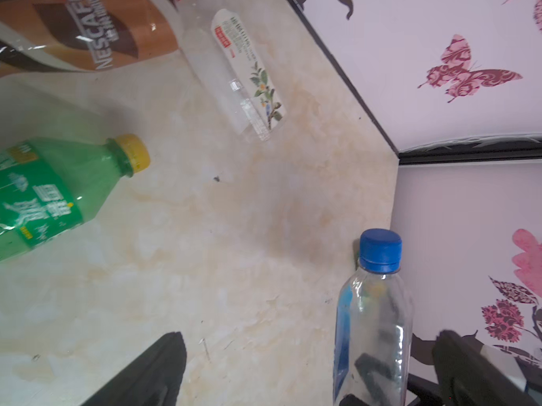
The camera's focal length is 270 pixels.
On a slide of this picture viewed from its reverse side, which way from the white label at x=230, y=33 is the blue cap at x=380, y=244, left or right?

Left

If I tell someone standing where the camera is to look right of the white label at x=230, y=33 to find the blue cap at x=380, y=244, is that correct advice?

Yes

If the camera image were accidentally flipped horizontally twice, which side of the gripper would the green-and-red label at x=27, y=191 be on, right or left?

Left

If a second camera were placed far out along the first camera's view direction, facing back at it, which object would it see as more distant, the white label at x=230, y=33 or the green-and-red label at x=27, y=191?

The green-and-red label

